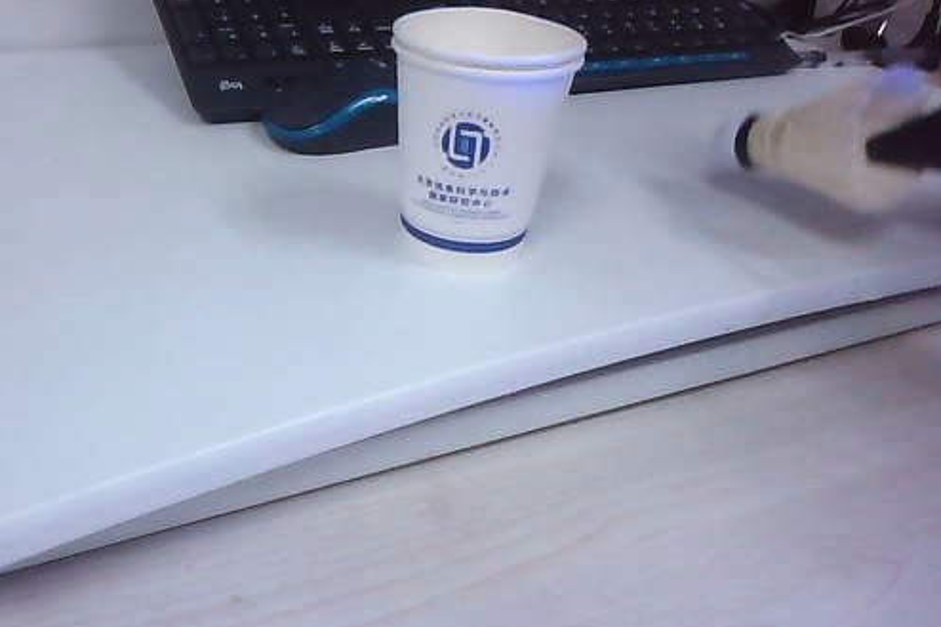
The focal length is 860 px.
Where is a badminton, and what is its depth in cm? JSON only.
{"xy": [827, 124], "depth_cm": 38.7}
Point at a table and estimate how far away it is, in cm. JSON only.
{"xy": [69, 324], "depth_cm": 30.8}
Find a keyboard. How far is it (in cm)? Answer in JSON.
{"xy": [298, 10], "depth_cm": 53.5}
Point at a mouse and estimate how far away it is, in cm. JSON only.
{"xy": [330, 115], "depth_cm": 45.8}
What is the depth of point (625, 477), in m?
0.342
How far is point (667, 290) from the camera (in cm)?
35.4
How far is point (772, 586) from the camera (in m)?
0.301
